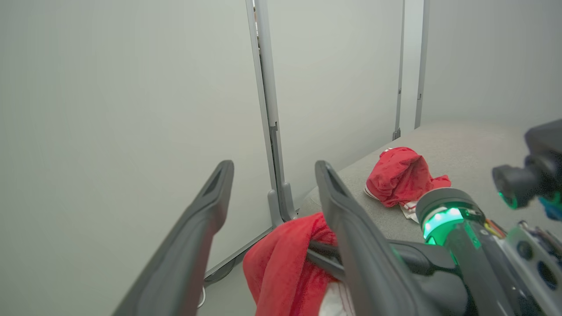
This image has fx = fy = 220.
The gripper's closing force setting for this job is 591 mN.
Q: Find the distance between the garment near [281, 267] and the camera. [cm] No need to be exact.
A: 10cm
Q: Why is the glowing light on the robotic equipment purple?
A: The glowing light is not purple; it is green.
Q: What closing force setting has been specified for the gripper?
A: The specified closing force setting is 591 mN.
Q: Does the spot at [479, 86] appear deeper in the image than the spot at [308, 290]?
A: yes
Q: What is the distance between the camera and the spot at [487, 62]? [cm] No need to be exact.
A: 98cm
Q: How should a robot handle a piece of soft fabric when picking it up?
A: It should pinch a fold of the fabric firmly and lift it slowly so that it does not slip or snag.
Q: Checking: how far is the spot at [48, 19] from my camera right now? [cm] No need to be exact.
A: 38cm
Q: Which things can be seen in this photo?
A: The photo shows red fabric items, pale upright panels, a light-coloured table surface, dark gripper fingers and part of a robot with a glowing light.
